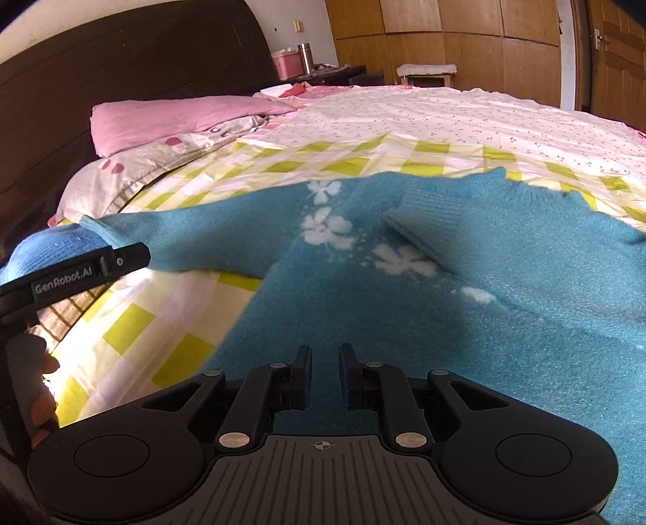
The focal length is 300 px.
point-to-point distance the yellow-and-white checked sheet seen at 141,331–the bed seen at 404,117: 69 centimeters
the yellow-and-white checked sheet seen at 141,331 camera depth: 26 centimeters
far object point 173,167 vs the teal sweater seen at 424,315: point 173,167
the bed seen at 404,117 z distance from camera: 63 centimeters
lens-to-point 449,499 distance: 4 centimeters
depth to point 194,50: 86 centimeters
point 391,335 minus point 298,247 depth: -6 centimeters
